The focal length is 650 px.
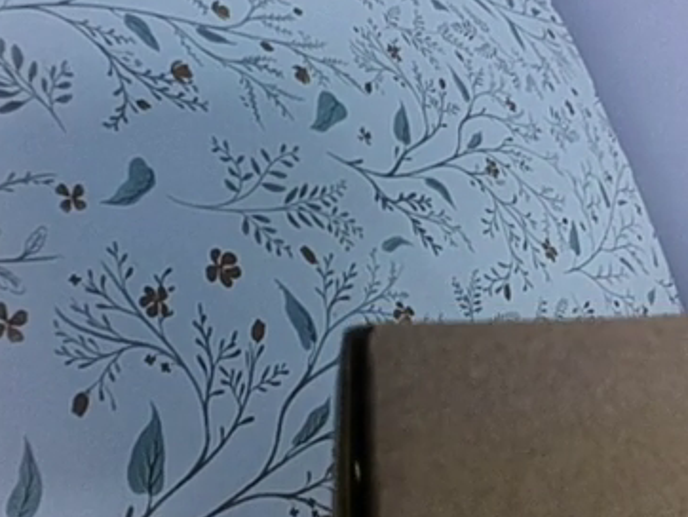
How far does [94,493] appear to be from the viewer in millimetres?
194

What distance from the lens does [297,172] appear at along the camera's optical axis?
0.310 metres

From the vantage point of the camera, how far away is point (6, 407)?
185 mm

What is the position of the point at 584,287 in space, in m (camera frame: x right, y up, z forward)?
(0.185, -0.024, 0.477)

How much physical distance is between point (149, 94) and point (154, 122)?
0.046 ft

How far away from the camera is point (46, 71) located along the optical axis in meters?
0.233

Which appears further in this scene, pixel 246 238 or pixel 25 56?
pixel 246 238

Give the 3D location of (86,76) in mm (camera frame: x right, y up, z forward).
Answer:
(-106, 73, 245)

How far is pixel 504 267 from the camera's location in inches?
15.98

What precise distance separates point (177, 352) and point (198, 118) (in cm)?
10.6

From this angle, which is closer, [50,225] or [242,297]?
[50,225]

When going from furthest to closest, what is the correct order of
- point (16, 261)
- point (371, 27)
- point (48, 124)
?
point (371, 27) > point (48, 124) > point (16, 261)

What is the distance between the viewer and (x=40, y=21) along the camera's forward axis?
0.237 m

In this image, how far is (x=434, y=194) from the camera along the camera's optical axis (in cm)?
38.2

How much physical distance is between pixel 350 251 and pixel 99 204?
127 millimetres

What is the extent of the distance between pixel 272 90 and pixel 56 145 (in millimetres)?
124

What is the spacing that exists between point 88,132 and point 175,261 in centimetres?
6.2

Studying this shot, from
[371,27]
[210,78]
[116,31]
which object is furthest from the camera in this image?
[371,27]

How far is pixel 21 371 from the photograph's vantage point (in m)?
0.192

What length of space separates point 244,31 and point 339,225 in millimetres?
112

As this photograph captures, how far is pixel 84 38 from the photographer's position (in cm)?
25.0

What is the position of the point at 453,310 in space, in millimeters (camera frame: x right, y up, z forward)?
(60, -29, 355)
